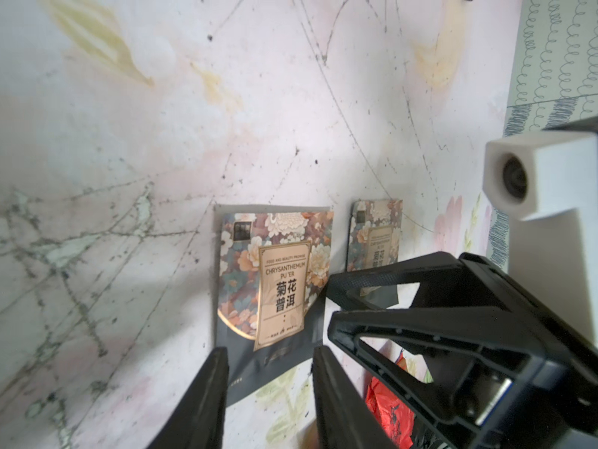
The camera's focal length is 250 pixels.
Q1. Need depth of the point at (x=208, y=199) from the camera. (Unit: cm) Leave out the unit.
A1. 10.3

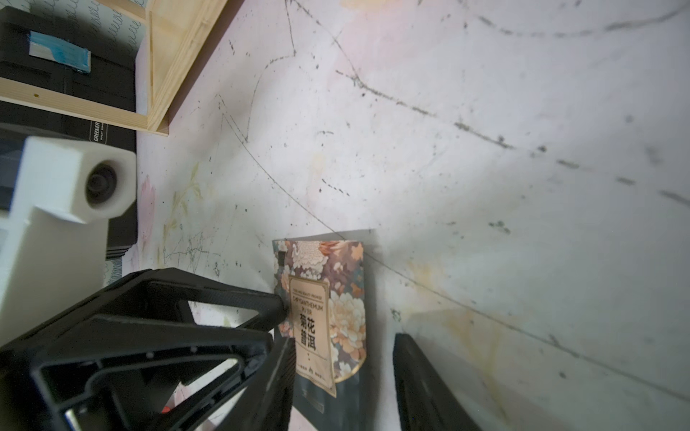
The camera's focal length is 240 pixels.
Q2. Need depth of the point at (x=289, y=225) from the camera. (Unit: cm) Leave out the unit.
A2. 15.0

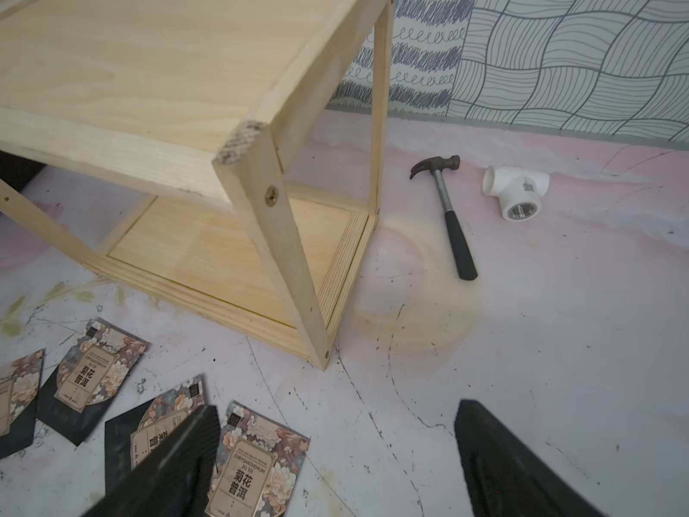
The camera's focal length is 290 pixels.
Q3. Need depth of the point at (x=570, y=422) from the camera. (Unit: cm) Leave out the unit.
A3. 24.5

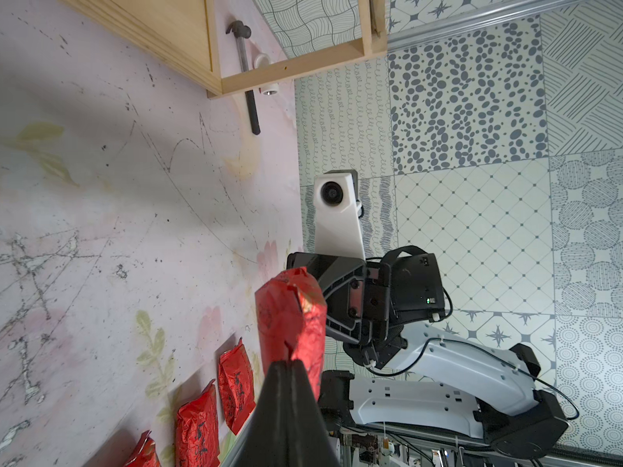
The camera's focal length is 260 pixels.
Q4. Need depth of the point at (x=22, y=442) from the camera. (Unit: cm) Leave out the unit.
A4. 14.7

